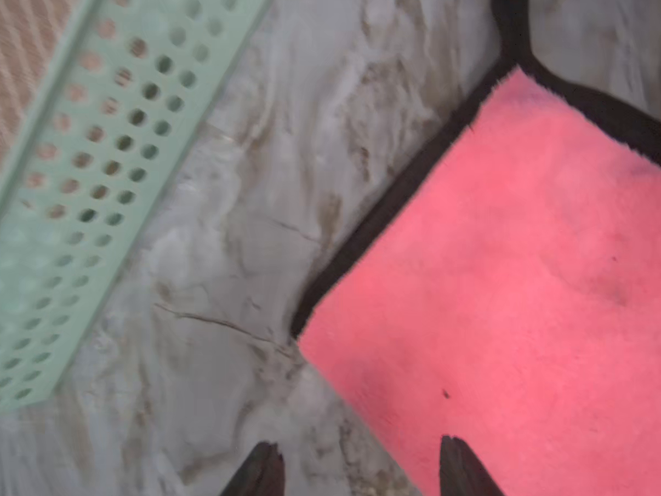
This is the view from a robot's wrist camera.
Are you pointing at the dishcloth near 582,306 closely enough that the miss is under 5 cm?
Nope.
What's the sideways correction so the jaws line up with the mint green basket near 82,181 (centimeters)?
Left by 13.8 cm.
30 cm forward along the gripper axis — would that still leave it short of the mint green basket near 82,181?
Nope.
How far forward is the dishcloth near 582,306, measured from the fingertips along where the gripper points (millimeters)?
Approximately 51 mm.
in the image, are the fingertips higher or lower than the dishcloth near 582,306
Lower.
